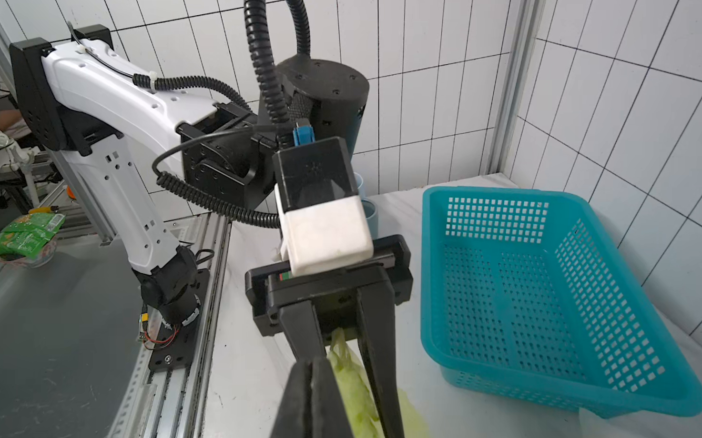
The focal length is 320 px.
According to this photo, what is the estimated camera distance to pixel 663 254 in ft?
1.821

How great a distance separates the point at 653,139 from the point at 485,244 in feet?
0.913

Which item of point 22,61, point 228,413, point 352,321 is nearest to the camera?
point 352,321

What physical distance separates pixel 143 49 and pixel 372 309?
66.5 cm

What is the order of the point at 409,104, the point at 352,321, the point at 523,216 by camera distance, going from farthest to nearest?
the point at 409,104 > the point at 523,216 > the point at 352,321

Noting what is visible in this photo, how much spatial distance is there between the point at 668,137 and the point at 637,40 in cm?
14.3

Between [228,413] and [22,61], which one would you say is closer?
[22,61]

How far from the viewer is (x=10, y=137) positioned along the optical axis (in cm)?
97.4

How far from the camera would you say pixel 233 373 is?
494mm

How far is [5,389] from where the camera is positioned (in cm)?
47.2

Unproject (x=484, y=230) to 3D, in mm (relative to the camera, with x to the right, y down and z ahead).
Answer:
(254, 19, 663)

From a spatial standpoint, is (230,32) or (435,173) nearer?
(230,32)

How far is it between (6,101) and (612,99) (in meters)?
1.263

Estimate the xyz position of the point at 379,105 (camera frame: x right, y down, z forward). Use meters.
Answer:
(0.062, -0.247, 0.745)

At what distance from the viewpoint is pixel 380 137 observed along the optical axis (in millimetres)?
793

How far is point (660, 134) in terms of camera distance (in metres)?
0.523

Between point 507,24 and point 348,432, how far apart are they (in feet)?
2.751

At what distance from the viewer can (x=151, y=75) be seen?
0.948 ft

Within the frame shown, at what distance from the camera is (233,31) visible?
0.581 m

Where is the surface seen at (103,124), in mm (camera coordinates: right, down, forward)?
(-298, -106, 344)

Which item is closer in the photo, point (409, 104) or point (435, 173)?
point (409, 104)

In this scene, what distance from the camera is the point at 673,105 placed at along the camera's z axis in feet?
1.644

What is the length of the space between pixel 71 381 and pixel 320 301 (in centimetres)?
57.1
